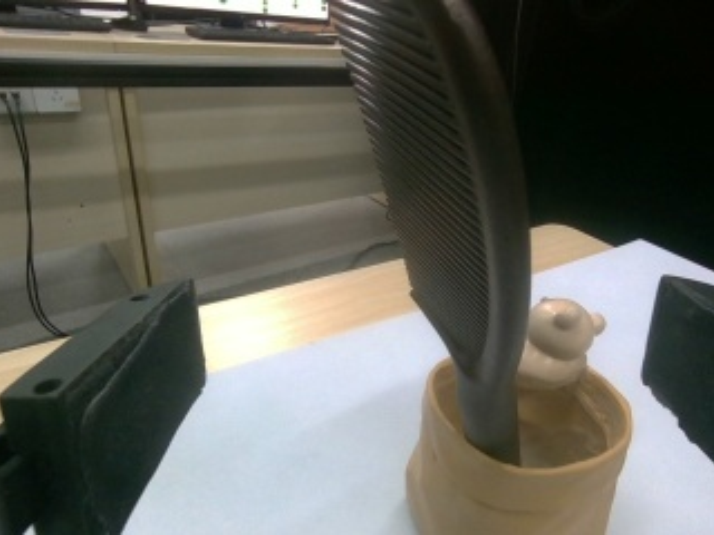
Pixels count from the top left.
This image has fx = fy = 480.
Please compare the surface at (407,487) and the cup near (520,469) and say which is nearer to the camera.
It's the cup near (520,469).
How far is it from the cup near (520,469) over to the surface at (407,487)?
~3.1 inches
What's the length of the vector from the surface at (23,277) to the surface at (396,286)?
Somewhere around 60.2 inches.
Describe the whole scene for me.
A dark comb stands upright in a tan cup decorated with a small bear figure, on a table with a pale covering. Dark gripper fingers show at the left and right edges. Behind the table are a desk with computer equipment, some hanging cables and a dark area on the right.
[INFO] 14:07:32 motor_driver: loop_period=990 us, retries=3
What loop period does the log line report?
990 us
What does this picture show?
It shows a dark comb standing in a tan cup with a little bear figure on it, between the dark fingers of a gripper.
